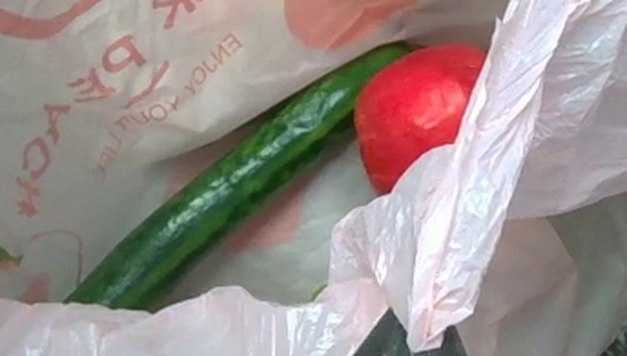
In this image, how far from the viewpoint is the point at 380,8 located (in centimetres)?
37.3

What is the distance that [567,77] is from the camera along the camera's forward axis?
161 millimetres

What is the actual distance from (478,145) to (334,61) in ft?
0.79

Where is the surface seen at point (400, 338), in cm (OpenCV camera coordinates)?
(1.4, 2.5, 12.2)

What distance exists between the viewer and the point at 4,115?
30.5 centimetres

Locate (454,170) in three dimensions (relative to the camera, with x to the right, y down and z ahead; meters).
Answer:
(0.026, -0.001, 0.144)

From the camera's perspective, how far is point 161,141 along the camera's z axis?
36.1 cm

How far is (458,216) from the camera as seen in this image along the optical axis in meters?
0.14

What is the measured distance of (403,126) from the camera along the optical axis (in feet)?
1.13

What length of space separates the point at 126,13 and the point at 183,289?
133 mm

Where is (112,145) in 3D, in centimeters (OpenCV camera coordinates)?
(-8.1, -1.3, 34.7)

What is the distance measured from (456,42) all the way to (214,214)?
0.14m

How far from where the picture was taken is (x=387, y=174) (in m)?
0.36

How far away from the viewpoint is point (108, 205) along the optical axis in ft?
1.17

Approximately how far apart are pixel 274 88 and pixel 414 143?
7.3cm

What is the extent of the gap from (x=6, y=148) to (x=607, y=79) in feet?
0.74

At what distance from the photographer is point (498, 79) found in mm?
151
